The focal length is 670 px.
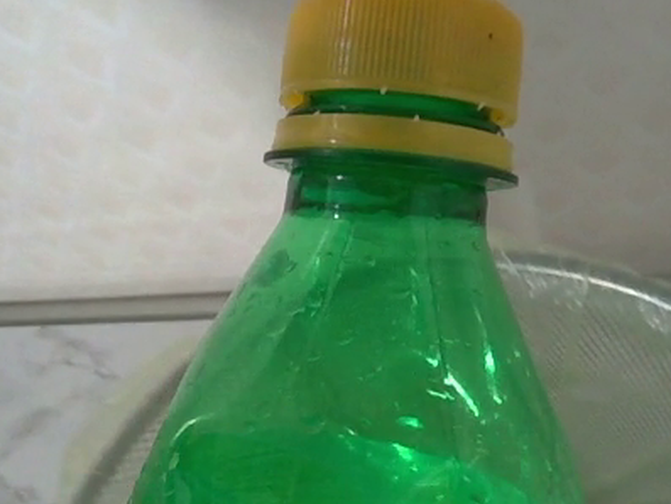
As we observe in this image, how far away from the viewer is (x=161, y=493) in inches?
2.80

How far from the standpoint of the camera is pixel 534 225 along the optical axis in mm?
523

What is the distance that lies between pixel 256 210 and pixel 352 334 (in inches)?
18.76

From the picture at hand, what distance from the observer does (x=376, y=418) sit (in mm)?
71

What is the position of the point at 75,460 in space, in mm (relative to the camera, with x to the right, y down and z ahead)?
(-92, 73, 226)

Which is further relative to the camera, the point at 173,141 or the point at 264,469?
the point at 173,141

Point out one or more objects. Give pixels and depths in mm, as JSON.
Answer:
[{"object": "upright green bottle", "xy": [357, 415], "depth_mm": 72}]

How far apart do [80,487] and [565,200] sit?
0.395m

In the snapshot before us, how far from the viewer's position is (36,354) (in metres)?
0.651

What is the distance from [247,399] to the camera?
0.244 feet

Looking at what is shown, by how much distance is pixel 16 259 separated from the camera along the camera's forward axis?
65.5 centimetres

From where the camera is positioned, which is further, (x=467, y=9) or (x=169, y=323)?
(x=169, y=323)

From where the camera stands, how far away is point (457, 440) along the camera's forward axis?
0.071 meters

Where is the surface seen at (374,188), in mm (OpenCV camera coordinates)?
(5, -8, 82)

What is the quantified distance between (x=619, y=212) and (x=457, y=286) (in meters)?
0.464

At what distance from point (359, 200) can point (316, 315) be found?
15 mm

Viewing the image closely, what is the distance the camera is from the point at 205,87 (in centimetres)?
44.8

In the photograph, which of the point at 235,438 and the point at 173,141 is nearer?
the point at 235,438
